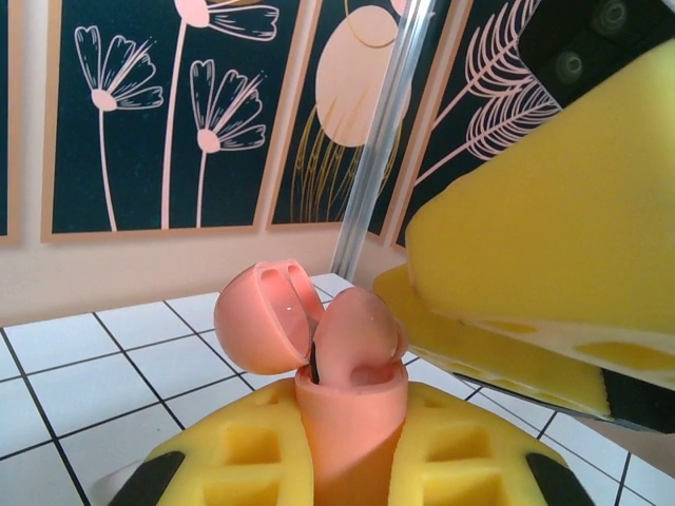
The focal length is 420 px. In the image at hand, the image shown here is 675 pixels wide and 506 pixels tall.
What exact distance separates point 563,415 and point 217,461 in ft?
2.307

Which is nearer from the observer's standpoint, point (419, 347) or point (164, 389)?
point (419, 347)

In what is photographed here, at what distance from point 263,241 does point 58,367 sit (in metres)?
0.388

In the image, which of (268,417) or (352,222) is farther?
(352,222)

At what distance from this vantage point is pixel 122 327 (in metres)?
0.547

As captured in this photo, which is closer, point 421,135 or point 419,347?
point 419,347

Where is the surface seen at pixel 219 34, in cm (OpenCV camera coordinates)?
(-15.4, -29.5, 55.1)

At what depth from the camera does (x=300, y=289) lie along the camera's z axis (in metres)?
0.097

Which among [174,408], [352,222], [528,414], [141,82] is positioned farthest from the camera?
[352,222]

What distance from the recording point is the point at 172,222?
61.3cm

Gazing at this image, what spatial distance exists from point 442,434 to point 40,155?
1.759 feet

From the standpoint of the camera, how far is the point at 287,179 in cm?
74.9

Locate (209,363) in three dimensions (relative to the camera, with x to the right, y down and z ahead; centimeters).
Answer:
(-16.0, 13.7, 52.7)

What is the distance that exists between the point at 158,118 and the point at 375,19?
1.463 feet

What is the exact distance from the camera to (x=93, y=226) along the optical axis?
0.529 meters

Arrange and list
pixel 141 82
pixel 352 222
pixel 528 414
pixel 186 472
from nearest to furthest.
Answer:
pixel 186 472 → pixel 141 82 → pixel 528 414 → pixel 352 222

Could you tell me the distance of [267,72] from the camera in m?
0.630

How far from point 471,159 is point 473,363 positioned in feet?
2.410

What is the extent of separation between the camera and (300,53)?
65.8 centimetres

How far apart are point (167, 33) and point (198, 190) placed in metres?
0.211

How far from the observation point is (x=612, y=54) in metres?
0.114

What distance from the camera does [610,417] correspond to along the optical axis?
10.4cm

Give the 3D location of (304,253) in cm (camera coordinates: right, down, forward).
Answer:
(-6.5, -0.4, 86.6)
